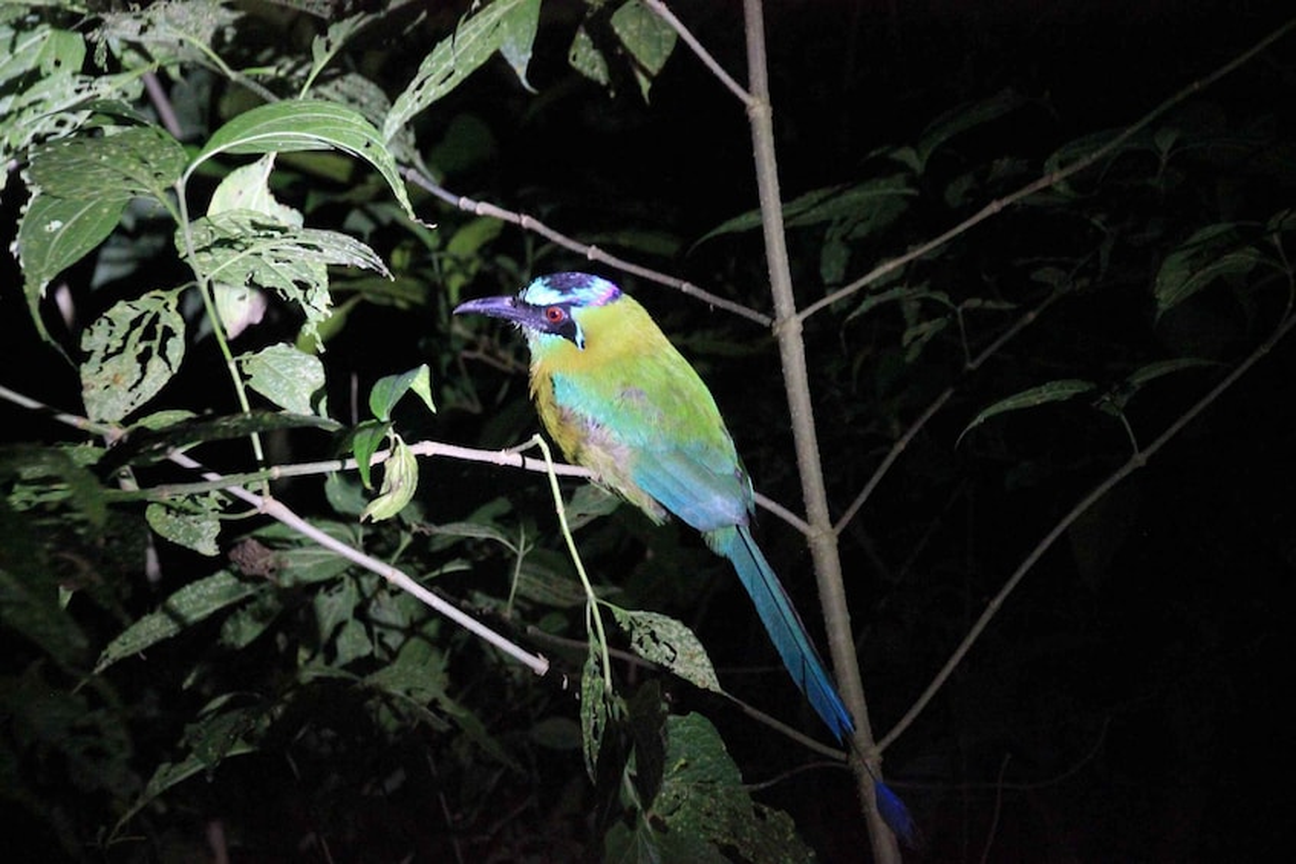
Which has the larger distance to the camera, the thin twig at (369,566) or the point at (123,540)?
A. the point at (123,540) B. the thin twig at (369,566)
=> B
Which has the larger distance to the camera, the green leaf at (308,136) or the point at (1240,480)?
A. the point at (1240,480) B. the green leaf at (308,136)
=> A
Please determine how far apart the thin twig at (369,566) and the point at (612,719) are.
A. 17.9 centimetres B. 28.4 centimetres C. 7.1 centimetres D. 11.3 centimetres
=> A
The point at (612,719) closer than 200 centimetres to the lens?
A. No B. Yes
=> B
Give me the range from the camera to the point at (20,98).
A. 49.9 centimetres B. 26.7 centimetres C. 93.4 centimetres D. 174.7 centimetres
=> C
